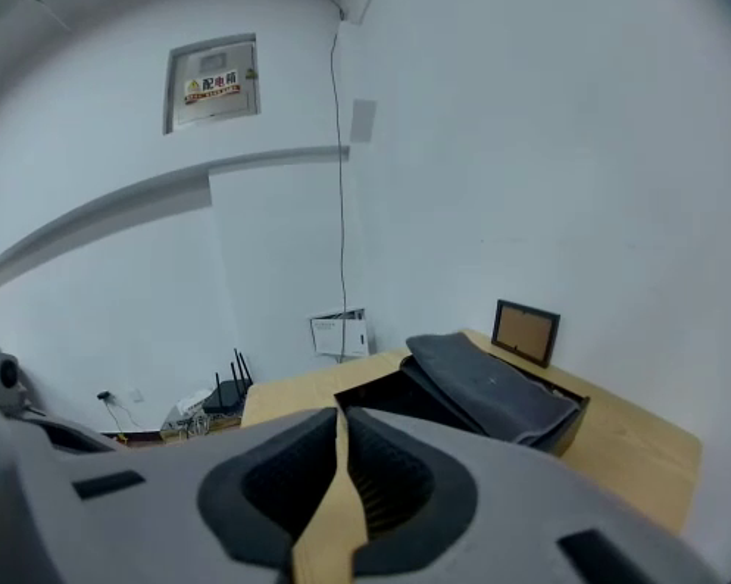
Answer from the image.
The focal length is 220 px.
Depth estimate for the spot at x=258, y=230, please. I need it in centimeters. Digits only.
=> 90.4
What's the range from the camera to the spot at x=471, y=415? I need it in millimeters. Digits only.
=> 223
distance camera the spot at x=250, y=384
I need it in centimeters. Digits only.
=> 98.2
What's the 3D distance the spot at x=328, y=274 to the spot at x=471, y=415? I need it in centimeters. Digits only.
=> 90.7
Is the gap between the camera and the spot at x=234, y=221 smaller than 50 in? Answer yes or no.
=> yes
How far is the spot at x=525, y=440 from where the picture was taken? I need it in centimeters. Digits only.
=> 16.5
